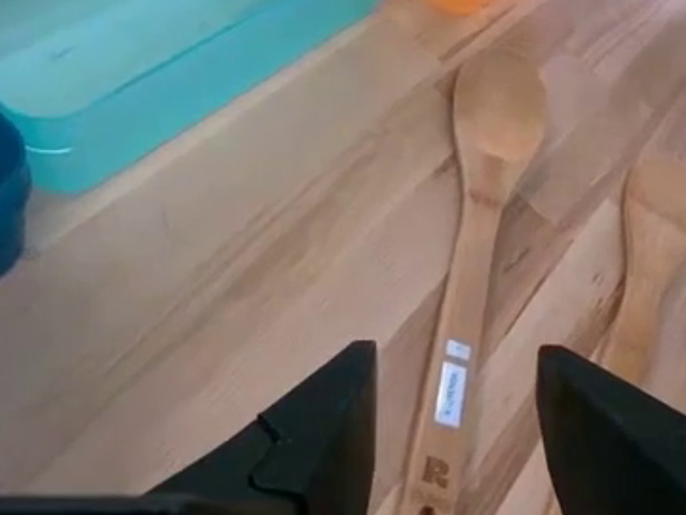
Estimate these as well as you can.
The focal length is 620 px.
Find the depth of the spot at (667,162).
Answer:
15.8 inches
Find the depth of the pale wooden spoon at pixel (472,246).
Answer:
12.7 inches
Find the depth of the spot at (299,52).
Answer:
13.7 inches
